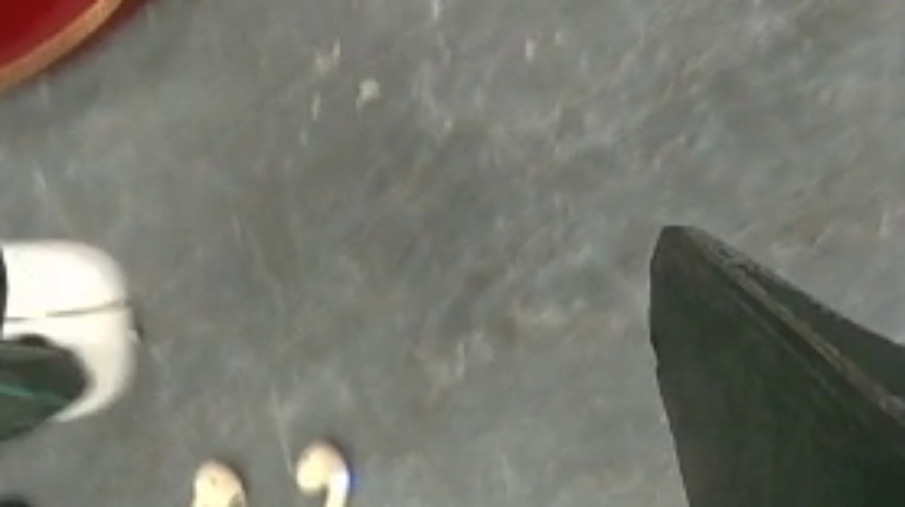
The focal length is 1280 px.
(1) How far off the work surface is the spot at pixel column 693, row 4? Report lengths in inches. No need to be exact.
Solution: Its height is 0 inches.
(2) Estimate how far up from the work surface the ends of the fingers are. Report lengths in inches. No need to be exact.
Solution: The tips are 11 inches up.
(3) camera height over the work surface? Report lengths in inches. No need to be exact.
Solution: The camera is at 16 inches.
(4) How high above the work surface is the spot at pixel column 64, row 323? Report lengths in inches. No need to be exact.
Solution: Its height is 6 inches.
